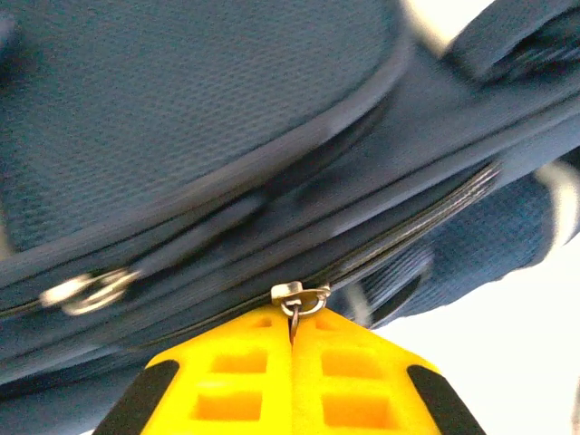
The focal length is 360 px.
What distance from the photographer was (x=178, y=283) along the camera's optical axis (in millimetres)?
89

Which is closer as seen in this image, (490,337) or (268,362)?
(268,362)

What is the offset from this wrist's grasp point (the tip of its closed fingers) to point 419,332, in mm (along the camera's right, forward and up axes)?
(94, 163, -55)

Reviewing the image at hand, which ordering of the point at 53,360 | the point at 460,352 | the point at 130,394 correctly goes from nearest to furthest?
1. the point at 130,394
2. the point at 53,360
3. the point at 460,352

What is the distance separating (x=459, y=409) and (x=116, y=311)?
3.04 inches

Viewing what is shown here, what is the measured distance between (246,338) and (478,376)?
10.77 inches

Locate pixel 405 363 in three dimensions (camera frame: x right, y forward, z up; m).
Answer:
(0.021, 0.064, -0.027)

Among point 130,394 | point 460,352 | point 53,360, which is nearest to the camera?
point 130,394

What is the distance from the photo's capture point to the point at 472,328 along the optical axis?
27.6cm

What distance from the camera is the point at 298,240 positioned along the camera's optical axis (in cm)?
8.9

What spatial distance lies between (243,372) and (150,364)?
1.9 cm

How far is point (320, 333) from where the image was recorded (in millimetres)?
76

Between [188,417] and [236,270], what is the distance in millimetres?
41

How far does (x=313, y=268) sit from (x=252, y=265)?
1.6 centimetres

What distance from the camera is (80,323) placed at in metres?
0.087

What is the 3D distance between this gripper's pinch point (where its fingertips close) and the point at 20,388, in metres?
0.077

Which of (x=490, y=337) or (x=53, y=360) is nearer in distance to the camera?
(x=53, y=360)

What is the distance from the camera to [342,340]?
0.073 metres

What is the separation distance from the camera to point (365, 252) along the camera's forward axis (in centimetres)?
9.4

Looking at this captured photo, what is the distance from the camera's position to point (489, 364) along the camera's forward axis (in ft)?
0.916

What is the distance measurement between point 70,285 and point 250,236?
0.043 meters

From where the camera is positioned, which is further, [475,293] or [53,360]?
[475,293]

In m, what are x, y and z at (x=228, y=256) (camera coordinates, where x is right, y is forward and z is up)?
(-0.015, 0.089, -0.010)

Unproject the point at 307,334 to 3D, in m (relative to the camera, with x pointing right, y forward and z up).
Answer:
(0.004, 0.074, -0.025)

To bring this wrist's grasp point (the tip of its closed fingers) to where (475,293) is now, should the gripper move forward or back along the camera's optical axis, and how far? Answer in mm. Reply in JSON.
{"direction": "forward", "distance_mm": 184}

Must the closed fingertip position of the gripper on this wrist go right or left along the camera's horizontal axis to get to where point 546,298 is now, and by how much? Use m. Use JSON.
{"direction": "right", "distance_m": 0.225}

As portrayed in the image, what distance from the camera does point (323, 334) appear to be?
0.245ft
